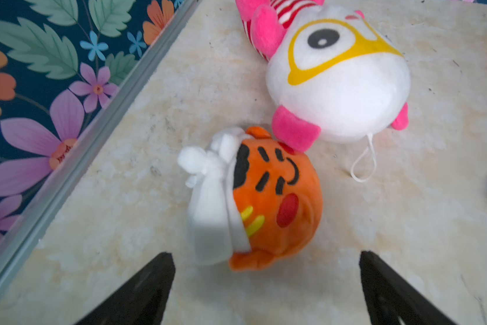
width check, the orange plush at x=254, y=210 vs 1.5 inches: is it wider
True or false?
True.

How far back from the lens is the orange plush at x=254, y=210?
Roughly 11.6 centimeters.

